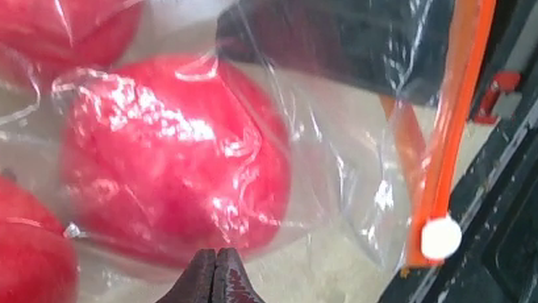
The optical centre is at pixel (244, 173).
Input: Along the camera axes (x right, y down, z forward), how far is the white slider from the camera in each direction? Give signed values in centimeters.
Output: 6.9, 2.3, 18.0
